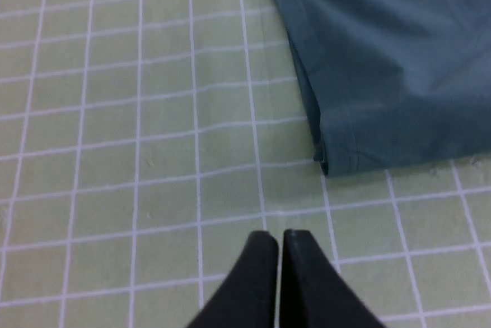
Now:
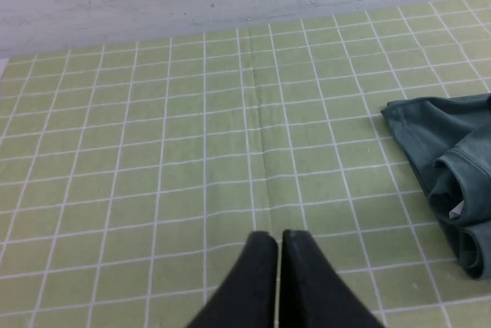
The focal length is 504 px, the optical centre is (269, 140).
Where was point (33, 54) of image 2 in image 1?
out of view
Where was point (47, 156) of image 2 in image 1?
[8, 17]
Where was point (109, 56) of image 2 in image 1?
out of view
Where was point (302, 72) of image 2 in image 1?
out of view
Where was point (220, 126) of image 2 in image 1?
out of view
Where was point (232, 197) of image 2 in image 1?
[225, 68]
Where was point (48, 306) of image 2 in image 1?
[27, 195]
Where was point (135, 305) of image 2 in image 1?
[122, 193]
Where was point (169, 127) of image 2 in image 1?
out of view
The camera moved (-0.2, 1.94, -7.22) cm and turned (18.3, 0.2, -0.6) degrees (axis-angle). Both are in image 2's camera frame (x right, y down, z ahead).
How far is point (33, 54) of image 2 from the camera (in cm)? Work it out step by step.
Same point in image 1: out of view, so can't triangulate
Estimated depth ≈ 72.6 cm
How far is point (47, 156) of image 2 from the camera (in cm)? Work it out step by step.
Same point in image 1: (8, 17)
Lens distortion: small
Corrected for the turn = (8, 17) rotated by (-18.3, -0.2, 0.6) degrees = (13, 178)
Parallax in x = 13 − 47 = -34 px
Pixels from centre = 13 − 269 = -256 px
Depth = (focal length × move right − pixels from centre × move ahead) / parallax = (504 × (-0.2) − (-256) × (-7.22)) / (-34) = (-100.8 − 1848.32) / (-34) = -1949.12 / (-34) = 57.3 cm
